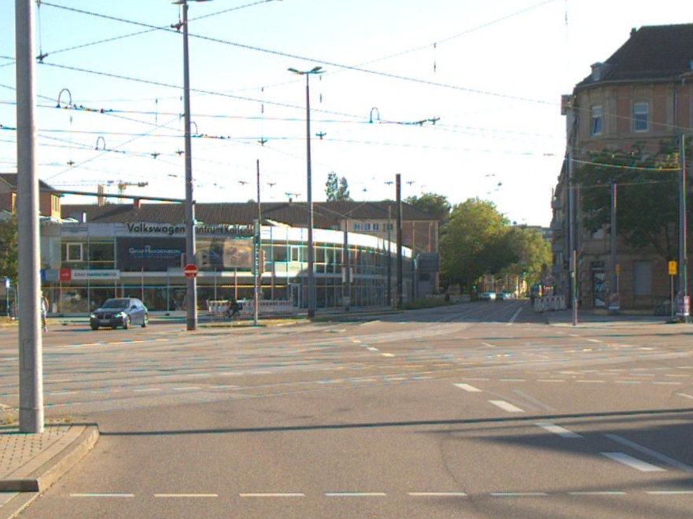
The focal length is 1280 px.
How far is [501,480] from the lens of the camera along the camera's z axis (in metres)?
11.5

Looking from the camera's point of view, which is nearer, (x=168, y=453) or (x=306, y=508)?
(x=306, y=508)

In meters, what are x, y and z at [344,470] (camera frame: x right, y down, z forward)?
(-0.02, 1.86, 11.82)

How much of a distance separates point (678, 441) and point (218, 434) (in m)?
5.25

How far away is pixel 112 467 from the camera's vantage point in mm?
11579

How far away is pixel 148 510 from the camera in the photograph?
9.35 metres

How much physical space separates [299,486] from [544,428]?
6.01 meters

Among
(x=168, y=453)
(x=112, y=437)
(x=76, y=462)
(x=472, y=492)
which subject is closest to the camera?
(x=472, y=492)

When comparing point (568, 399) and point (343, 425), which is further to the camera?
point (568, 399)

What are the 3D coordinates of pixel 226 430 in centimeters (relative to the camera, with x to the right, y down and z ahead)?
(-141, 193, 1503)

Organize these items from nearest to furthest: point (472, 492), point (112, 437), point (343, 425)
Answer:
point (472, 492) < point (112, 437) < point (343, 425)

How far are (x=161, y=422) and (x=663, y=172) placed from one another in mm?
68924

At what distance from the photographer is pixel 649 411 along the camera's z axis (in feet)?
60.5

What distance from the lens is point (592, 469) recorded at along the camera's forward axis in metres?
12.3

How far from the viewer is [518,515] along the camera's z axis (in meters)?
9.59

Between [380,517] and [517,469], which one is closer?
[380,517]

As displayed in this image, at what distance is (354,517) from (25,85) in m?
6.42

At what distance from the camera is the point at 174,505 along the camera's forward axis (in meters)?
9.53

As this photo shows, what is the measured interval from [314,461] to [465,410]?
596 cm

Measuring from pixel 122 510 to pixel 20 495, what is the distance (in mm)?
1000

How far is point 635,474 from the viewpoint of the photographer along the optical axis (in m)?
12.0

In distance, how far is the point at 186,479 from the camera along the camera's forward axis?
35.9 ft

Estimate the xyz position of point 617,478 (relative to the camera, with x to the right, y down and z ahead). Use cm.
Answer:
(245, 189, 1171)
